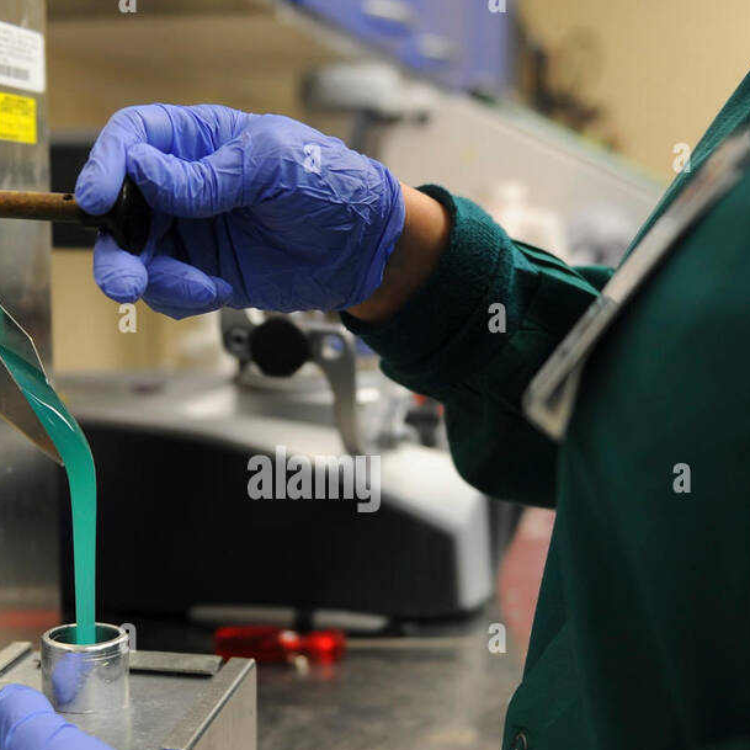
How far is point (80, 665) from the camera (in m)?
0.676
